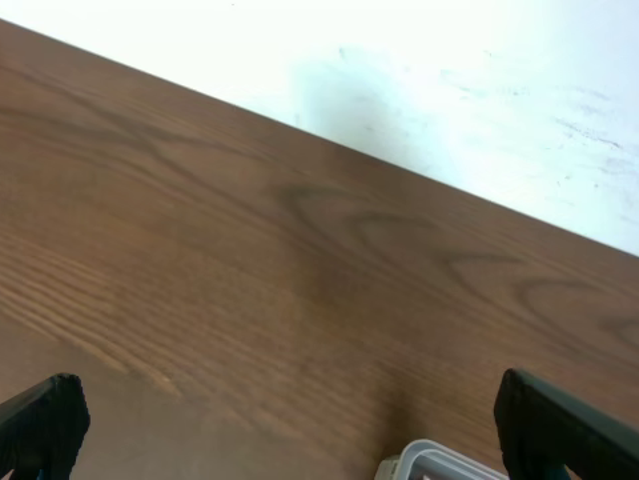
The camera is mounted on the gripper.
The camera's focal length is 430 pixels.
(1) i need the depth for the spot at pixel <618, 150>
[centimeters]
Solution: roughly 44.2 cm
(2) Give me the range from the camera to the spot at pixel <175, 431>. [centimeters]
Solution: roughly 38.9 cm
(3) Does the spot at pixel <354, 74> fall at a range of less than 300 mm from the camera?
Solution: no
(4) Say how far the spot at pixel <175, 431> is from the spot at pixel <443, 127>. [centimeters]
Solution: roughly 41.6 cm
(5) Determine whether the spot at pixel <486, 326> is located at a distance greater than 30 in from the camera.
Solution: no
